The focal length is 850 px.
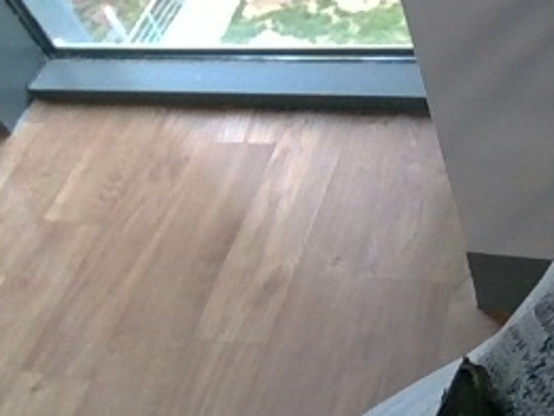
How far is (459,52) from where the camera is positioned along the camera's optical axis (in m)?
0.64

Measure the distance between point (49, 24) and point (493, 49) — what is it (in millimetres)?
961

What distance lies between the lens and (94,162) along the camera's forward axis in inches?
53.28

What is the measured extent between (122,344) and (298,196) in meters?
0.29

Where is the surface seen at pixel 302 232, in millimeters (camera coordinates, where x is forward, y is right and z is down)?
(1117, 36, 32)

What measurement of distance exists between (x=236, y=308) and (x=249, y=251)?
0.291 ft

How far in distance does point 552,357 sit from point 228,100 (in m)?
1.25

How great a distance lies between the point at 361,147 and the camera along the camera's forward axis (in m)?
1.18

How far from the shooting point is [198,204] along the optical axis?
47.84 inches

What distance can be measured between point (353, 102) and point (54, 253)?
47.0 cm

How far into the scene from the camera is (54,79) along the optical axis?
146.1 centimetres

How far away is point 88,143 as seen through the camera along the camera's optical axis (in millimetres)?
1391

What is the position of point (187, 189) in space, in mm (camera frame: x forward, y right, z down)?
(1243, -122, -26)

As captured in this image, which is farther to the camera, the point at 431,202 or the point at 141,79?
the point at 141,79

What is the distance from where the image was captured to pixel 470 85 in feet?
2.17

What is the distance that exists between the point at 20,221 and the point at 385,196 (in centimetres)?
55.8

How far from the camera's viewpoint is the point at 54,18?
1416mm

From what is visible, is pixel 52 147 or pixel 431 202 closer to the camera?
pixel 431 202

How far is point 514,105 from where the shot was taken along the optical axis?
66.1 cm

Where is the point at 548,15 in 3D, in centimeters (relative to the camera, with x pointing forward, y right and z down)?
(57.6, 19.1, -13.6)
